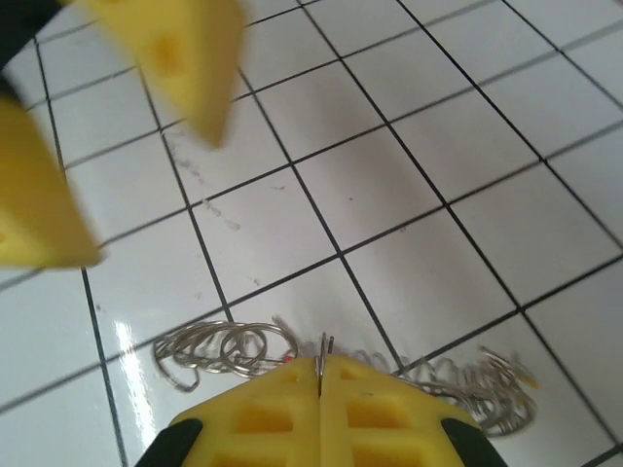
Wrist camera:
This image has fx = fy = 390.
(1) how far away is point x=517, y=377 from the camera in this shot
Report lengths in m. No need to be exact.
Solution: 0.26 meters.
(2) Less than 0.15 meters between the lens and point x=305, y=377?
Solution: Yes.
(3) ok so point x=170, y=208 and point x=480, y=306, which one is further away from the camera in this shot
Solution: Point x=170, y=208.
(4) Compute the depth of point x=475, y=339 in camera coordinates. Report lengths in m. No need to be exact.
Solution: 0.28 meters.
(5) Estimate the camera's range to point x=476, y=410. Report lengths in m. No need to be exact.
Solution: 0.26 meters.
